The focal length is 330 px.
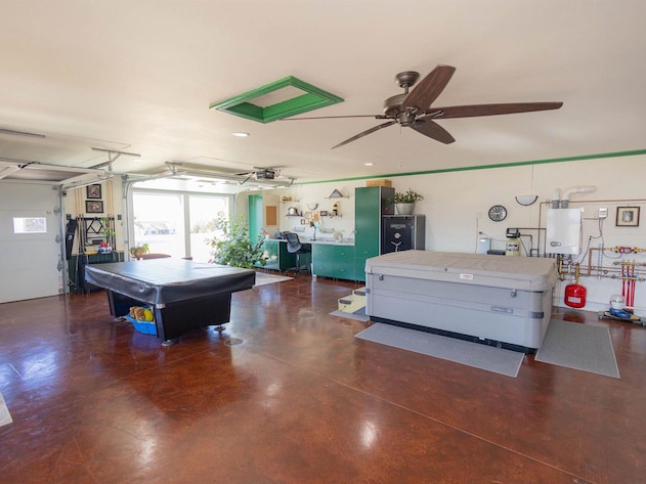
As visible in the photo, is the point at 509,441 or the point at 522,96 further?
the point at 522,96

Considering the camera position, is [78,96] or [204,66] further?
[78,96]

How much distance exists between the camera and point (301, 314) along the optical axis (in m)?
5.16

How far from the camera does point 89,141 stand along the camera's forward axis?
165 inches

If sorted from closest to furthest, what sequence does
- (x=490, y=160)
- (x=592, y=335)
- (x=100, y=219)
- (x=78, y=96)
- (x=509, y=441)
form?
1. (x=509, y=441)
2. (x=78, y=96)
3. (x=592, y=335)
4. (x=490, y=160)
5. (x=100, y=219)

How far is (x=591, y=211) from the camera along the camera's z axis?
528cm

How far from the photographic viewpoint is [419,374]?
3232 millimetres

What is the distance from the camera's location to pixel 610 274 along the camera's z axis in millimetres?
5177

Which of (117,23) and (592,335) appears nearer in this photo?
(117,23)

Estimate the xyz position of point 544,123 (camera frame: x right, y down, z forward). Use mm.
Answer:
(2333, -1254, 3506)

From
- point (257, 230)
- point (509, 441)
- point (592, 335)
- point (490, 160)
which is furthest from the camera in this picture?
point (257, 230)

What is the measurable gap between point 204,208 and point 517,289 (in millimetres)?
7947

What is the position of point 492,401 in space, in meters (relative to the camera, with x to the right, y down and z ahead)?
(1.40, 1.32, 2.74)

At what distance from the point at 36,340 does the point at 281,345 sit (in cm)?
304

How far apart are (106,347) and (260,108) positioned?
10.7 ft

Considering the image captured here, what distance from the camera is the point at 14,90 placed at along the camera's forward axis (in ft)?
8.30

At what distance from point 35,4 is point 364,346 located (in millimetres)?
3799

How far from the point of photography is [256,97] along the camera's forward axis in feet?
9.19

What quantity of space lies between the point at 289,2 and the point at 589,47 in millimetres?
1774

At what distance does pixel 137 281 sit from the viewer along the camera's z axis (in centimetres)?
371

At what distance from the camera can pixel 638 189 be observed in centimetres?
494

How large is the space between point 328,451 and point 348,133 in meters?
3.18

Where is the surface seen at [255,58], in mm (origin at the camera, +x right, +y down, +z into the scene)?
(-426, -1155, 2089)
